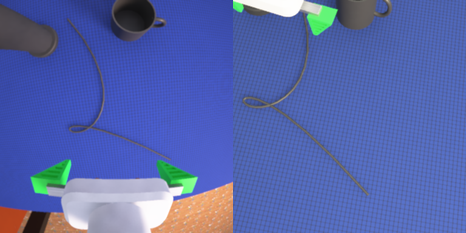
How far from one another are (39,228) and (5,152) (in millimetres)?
1143

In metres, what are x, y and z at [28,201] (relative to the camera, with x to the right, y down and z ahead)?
(-0.350, 0.345, 0.517)

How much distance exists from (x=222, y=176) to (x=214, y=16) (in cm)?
59.9

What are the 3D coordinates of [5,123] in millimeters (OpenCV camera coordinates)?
(-350, 22, 420)

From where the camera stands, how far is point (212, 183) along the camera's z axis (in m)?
0.541

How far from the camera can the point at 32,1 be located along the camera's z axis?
0.324 m

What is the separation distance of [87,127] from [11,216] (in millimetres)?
977

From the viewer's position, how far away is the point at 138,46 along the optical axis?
38.5 cm

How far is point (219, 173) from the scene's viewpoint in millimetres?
530

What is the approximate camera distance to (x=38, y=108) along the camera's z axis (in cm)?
41.5

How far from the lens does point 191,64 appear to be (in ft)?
1.329

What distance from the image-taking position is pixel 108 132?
44.2 centimetres

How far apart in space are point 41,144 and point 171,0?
56.9 cm

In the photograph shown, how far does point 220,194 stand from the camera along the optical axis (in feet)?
5.649

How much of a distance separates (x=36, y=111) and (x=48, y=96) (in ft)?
0.193

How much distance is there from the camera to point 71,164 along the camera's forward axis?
472 millimetres

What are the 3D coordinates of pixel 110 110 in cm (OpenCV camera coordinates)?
(-1.5, -1.7, 42.9)
